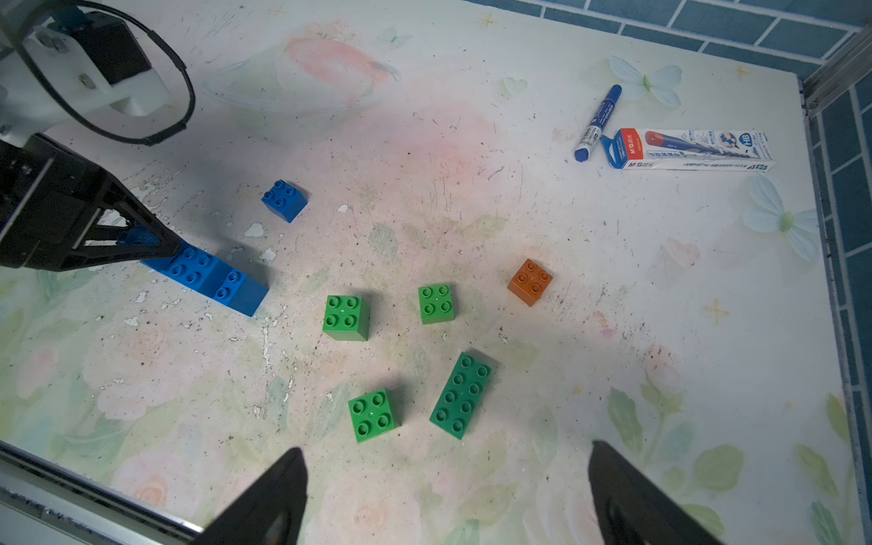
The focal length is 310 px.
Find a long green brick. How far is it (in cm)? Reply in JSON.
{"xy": [468, 381], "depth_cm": 27.4}
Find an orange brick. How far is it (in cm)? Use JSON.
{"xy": [531, 279], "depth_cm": 30.6}
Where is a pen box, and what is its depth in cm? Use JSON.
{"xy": [640, 148], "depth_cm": 36.7}
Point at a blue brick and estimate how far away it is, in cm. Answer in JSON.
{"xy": [283, 199], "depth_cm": 33.3}
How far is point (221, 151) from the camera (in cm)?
38.5
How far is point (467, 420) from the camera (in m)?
0.263
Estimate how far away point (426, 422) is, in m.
0.280
